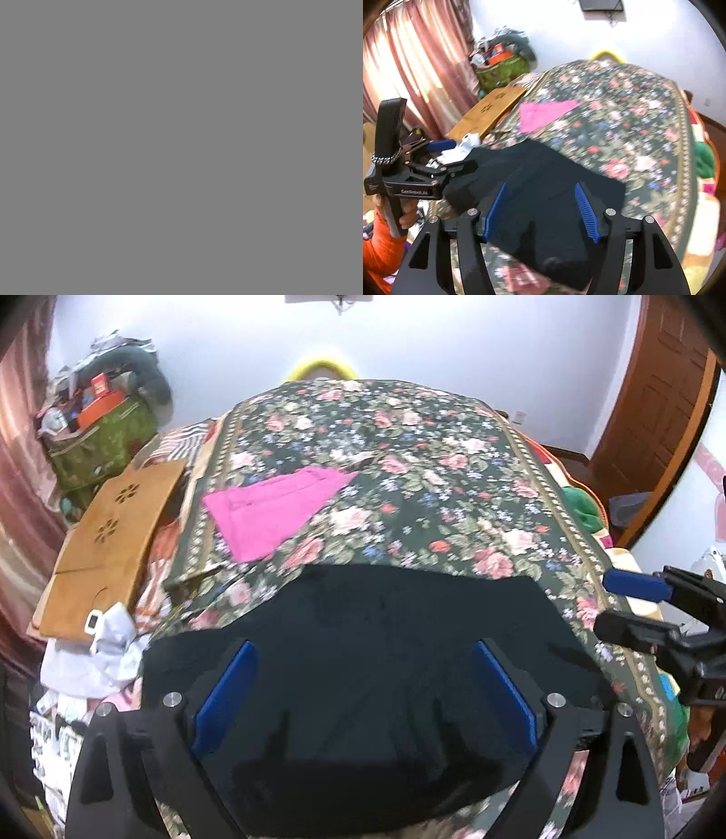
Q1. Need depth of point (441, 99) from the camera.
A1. 128.6 cm.

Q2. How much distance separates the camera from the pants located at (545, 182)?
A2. 26.0 cm.

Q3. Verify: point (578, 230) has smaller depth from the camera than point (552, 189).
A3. Yes.

